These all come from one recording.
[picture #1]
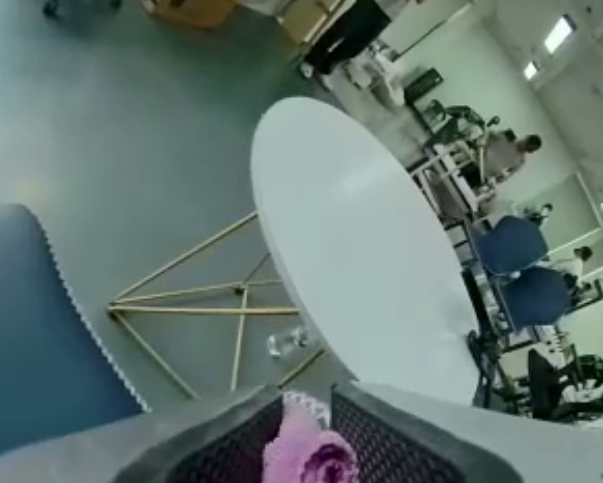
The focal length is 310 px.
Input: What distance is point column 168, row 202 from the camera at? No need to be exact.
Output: around 37 inches
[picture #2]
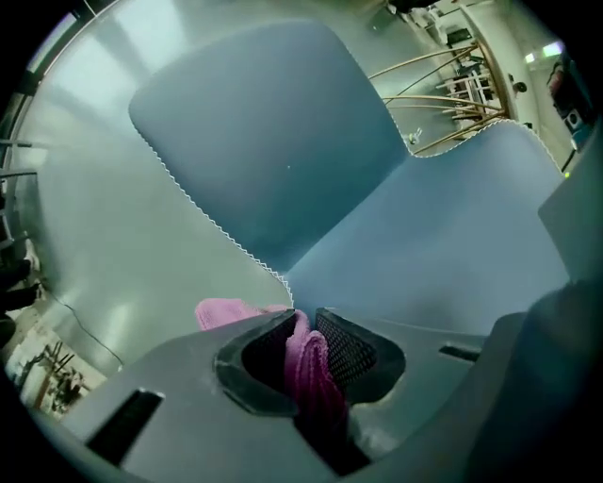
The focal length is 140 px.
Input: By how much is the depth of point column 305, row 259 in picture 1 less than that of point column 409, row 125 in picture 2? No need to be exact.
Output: 17 inches
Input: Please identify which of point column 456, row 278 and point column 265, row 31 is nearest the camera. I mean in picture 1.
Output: point column 456, row 278
